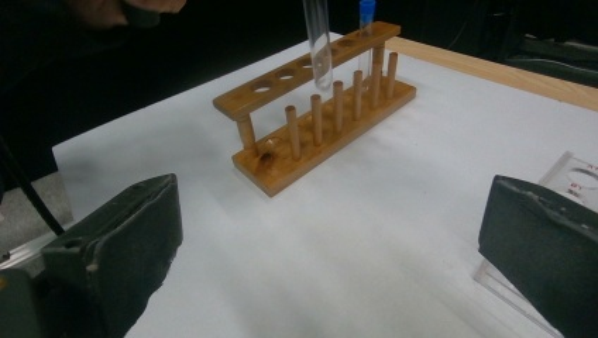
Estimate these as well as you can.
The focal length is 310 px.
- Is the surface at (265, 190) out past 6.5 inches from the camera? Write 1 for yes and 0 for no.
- 1
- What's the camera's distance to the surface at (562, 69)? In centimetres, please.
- about 153.4 centimetres
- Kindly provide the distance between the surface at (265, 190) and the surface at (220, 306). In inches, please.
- about 4.3 inches
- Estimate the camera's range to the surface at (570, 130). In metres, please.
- about 0.318 metres
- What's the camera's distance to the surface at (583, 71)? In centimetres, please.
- about 150.7 centimetres
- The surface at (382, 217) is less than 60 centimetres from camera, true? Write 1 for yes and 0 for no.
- 1
